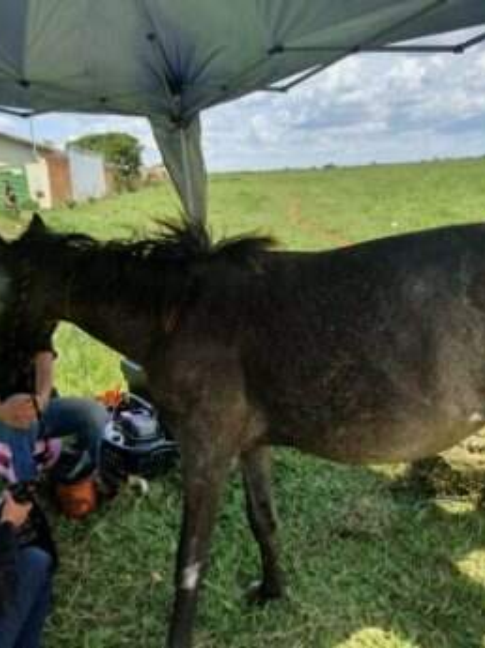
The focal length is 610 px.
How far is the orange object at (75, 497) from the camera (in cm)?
416.0
